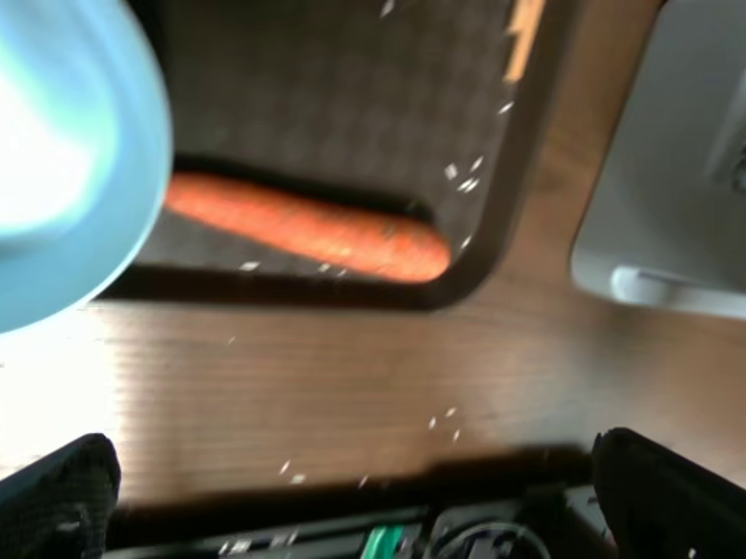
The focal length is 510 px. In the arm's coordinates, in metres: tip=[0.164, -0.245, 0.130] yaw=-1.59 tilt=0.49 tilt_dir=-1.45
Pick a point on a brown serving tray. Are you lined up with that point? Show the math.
Brown serving tray: at (160, 278)
Going straight down, the gripper lands at: (196, 247)
Offset right in the picture ≈ -0.016 m
Offset up in the picture ≈ -0.010 m
Picture right, in the arm's axes = (cos(yaw), sin(yaw)) = (cos(-1.59), sin(-1.59)) = (-0.019, -1.000)
Picture up, in the arm's axes = (-sin(yaw), cos(yaw)) = (1.000, -0.019)
Move = offset right × picture right + offset up × picture up = -0.016 × (-0.019, -1.000) + (-0.010) × (1.000, -0.019) = (-0.010, 0.016) m
New position = tip + move = (0.164, -0.245) + (-0.010, 0.016) = (0.154, -0.229) m
Distance to move = √((-0.010)² + 0.016²) = 0.019 m
Lined up (within 0.02 m)? 0.019 < 0.02, so yes
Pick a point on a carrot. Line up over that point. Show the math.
Carrot: at (386, 246)
Going straight down, the gripper lands at: (196, 247)
Offset right in the picture ≈ 0.073 m
Offset up in the picture ≈ -0.001 m
Picture right, in the arm's axes = (cos(yaw), sin(yaw)) = (cos(-1.59), sin(-1.59)) = (-0.019, -1.000)
Picture up, in the arm's axes = (-sin(yaw), cos(yaw)) = (1.000, -0.019)
Move = offset right × picture right + offset up × picture up = 0.073 × (-0.019, -1.000) + (-0.001) × (1.000, -0.019) = (-0.002, -0.073) m
New position = tip + move = (0.164, -0.245) + (-0.002, -0.073) = (0.162, -0.318) m
Distance to move = √((-0.002)² + (-0.073)²) = 0.073 m
Already lined up (within 0.02 m)? 0.073 ≥ 0.02, so no
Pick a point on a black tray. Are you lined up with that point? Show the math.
Black tray: at (185, 25)
Going straight down, the gripper lands at: (196, 247)
Offset right in the picture ≈ 0.004 m
Offset up in the picture ≈ 0.083 m
Picture right, in the arm's axes = (cos(yaw), sin(yaw)) = (cos(-1.59), sin(-1.59)) = (-0.019, -1.000)
Picture up, in the arm's axes = (-sin(yaw), cos(yaw)) = (1.000, -0.019)
Move = offset right × picture right + offset up × picture up = 0.004 × (-0.019, -1.000) + 0.083 × (1.000, -0.019) = (0.083, -0.006) m
New position = tip + move = (0.164, -0.245) + (0.083, -0.006) = (0.247, -0.251) m
Distance to move = √(0.083² + (-0.006)²) = 0.083 m
Lined up (within 0.02 m)? 0.083 ≥ 0.02, so no
